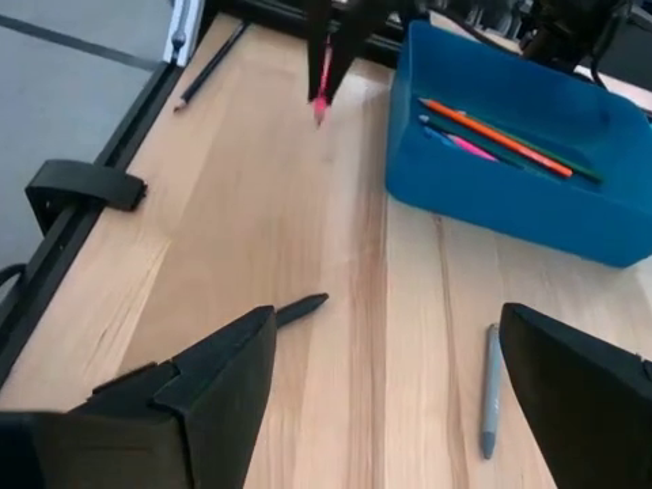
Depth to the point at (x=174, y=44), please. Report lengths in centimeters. 38 cm
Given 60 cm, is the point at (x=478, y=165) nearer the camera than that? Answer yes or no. yes
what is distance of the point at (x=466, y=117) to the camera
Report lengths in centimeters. 44 cm
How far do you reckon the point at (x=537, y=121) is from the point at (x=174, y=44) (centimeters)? 37 cm
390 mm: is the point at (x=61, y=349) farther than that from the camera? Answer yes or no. no
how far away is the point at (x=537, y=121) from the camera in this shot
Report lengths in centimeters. 47 cm
